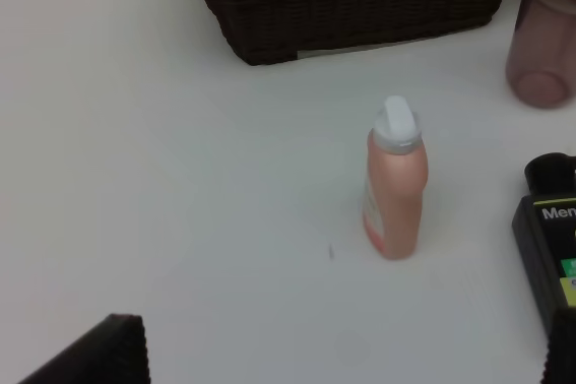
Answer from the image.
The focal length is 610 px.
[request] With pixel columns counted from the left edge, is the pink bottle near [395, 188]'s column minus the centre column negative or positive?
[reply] positive
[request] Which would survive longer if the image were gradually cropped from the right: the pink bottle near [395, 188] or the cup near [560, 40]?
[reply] the pink bottle
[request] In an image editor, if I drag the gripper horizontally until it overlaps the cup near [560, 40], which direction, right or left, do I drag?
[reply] right
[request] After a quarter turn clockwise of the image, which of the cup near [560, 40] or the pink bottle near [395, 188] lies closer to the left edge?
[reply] the pink bottle
